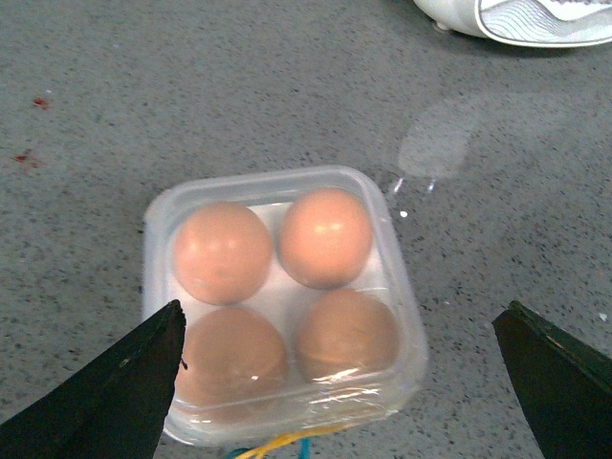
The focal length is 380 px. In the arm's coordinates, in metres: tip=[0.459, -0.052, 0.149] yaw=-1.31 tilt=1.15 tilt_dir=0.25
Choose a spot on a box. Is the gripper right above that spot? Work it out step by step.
Box: pixel (361, 399)
Where the gripper would land: (325, 361)
Gap right in the image: about 0.013 m
Gap up in the image: about -0.010 m
Image right, in the arm's axes = (cos(yaw), sin(yaw)) = (cos(-1.31), sin(-1.31)) = (0.258, -0.966)
Image up, in the arm's axes = (-sin(yaw), cos(yaw)) = (0.966, 0.258)
Move = gap right * image right + gap up * image up = 0.013 * (0.258, -0.966) + (-0.010) * (0.966, 0.258) = (-0.006, -0.015) m
Goal = tip + move = (0.459, -0.052) + (-0.006, -0.015) = (0.453, -0.067) m
Distance to move = sqrt((-0.006)^2 + (-0.015)^2) = 0.016 m
Lined up (within 0.02 m)? 0.016 < 0.02, so yes
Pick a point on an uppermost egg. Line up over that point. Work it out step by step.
Uppermost egg: pixel (326, 229)
Where the gripper would land: (325, 361)
Gap right in the image: about 0.000 m
Gap up in the image: about 0.049 m
Image right, in the arm's axes = (cos(yaw), sin(yaw)) = (cos(-1.31), sin(-1.31)) = (0.258, -0.966)
Image up, in the arm's axes = (-sin(yaw), cos(yaw)) = (0.966, 0.258)
Move = gap right * image right + gap up * image up = 0.000 * (0.258, -0.966) + 0.049 * (0.966, 0.258) = (0.047, 0.013) m
Goal = tip + move = (0.459, -0.052) + (0.047, 0.013) = (0.506, -0.039) m
Distance to move = sqrt(0.047^2 + 0.013^2) = 0.049 m
Lined up before the move (within 0.02 m)? 0.049 >= 0.02, so no
